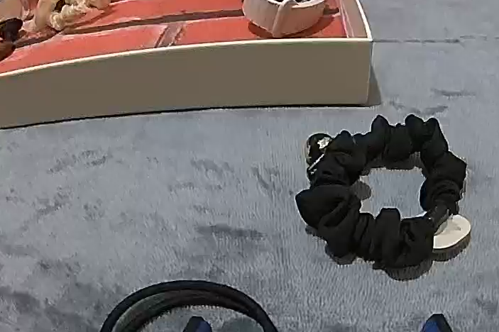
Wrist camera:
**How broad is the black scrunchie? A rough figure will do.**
5 cm

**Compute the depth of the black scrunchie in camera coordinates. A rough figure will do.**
14 cm

